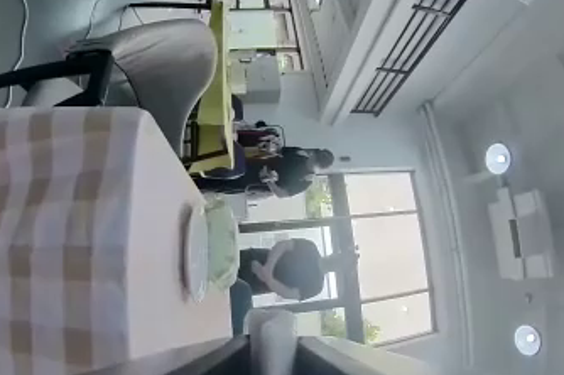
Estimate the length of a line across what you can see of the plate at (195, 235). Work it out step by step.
Actual size ≈ 14.4 cm
Edges: (195, 206), (195, 299)
Size in the image = 299 - 206 = 93 px
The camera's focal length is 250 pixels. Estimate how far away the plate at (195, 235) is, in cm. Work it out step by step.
Depth = focal length × actual size / size in the image = 250 × 14.4 / 93 = 38.7 cm
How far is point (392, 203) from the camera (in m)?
4.653
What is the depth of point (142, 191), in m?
0.231
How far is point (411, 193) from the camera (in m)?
4.701
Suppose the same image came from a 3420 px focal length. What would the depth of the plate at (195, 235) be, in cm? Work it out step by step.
Depth = focal length × actual size / size in the image = 3420 × 14.4 / 93 = 529.5 cm
